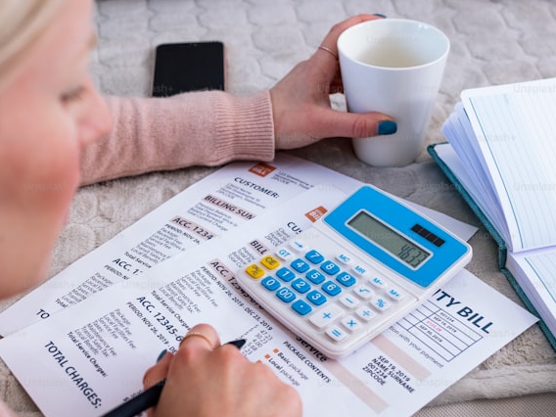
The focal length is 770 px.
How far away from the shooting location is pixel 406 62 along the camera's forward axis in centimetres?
76

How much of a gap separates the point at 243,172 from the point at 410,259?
0.21m

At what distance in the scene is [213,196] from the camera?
719 mm

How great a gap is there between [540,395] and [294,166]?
315mm

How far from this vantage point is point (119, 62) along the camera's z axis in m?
0.92

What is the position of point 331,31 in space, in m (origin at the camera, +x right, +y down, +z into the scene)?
(0.05, -0.18, 0.78)

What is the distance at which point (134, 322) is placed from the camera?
23.0 inches

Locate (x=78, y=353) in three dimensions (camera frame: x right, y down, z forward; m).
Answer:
(-0.15, 0.11, 0.56)

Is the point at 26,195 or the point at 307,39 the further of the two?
the point at 307,39

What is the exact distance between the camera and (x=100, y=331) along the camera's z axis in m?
0.58

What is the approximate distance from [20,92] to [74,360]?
0.26 metres

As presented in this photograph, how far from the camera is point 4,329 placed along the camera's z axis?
59 centimetres

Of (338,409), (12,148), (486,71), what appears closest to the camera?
(12,148)

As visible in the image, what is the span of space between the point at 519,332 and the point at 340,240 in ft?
0.52

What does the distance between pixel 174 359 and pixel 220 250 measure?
0.14 meters

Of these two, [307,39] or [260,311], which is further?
[307,39]

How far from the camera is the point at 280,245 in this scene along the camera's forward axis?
2.11 feet

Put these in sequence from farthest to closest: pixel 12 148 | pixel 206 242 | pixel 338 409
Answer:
pixel 206 242
pixel 338 409
pixel 12 148

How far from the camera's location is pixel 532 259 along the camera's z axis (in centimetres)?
62

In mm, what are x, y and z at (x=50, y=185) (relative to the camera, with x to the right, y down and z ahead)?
(-119, -12, 396)

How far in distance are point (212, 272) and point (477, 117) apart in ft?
0.88

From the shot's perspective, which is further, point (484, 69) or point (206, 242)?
point (484, 69)

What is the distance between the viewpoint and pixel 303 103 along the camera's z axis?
0.76 m
